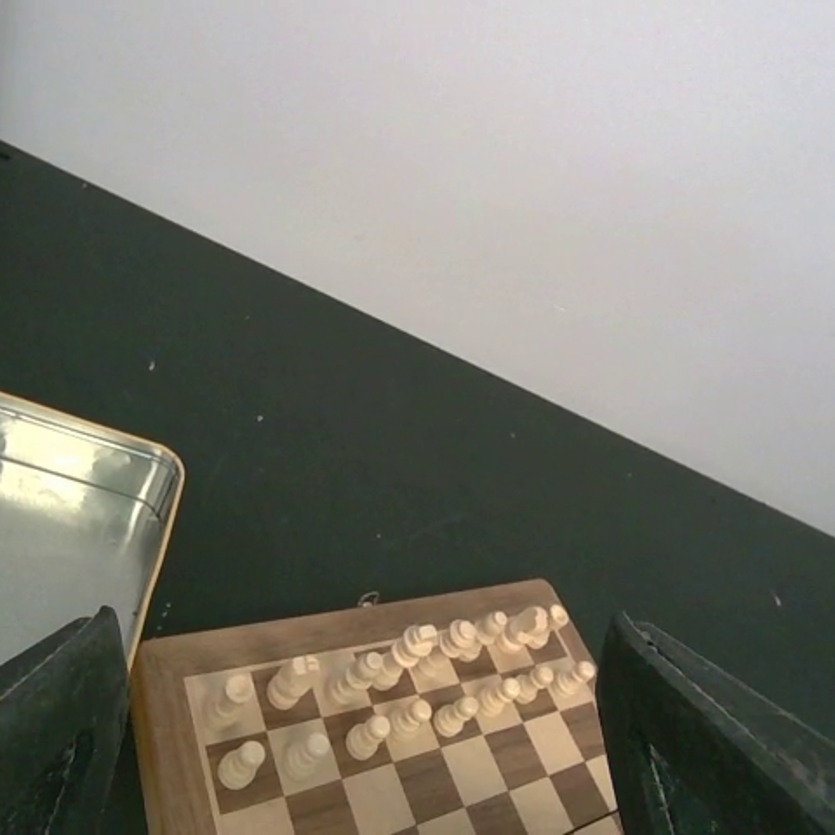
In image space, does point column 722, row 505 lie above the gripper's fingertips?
Yes.
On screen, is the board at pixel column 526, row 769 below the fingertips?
Yes.
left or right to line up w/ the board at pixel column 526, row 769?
I'm going with right.
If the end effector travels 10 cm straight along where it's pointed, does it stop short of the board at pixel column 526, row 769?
yes
